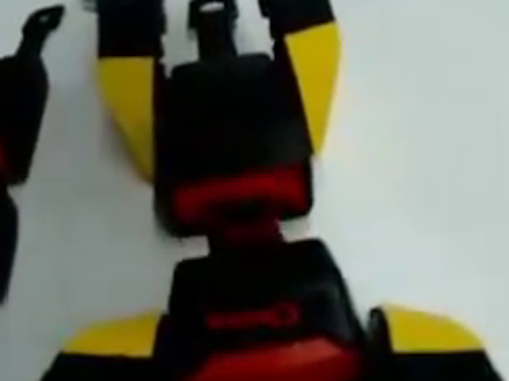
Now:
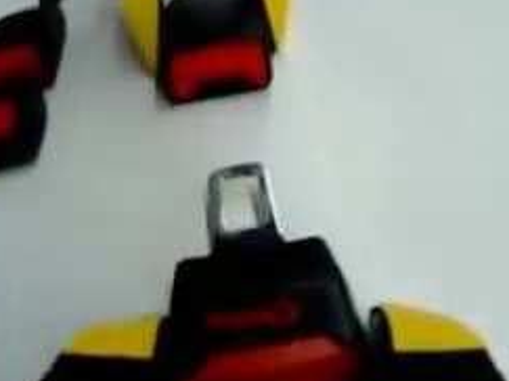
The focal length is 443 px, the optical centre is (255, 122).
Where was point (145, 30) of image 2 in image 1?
[137, 128]
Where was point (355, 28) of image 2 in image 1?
[413, 113]
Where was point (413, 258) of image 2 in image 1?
out of view
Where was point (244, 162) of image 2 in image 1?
hidden
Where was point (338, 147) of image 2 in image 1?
hidden
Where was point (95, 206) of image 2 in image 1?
hidden
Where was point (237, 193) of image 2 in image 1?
out of view
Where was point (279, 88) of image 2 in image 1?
[315, 217]
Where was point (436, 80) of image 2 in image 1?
out of view
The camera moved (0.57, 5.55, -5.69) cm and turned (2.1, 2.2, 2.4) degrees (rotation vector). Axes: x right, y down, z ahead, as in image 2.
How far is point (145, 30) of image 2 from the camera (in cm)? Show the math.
In image 1: (137, 128)
Lens distortion: small
Without the rotation = (137, 128) rotated by (-2.1, -2.2, -2.4) degrees = (119, 150)
Shift in y = 150 - 30 = 120 px
Pixels from centre = 150 - 122 = 28 px
Depth = (focal length * move down - pixels from centre * move ahead) / shift = (443 * 5.55 - 28 * (-5.69)) / 120 = (2458.65 - (-159.32)) / 120 = 2617.97 / 120 = 21.8 cm
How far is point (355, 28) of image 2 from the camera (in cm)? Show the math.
In image 1: (413, 113)
Lens distortion: too large to triangulate
Estimated depth ~ 25.1 cm
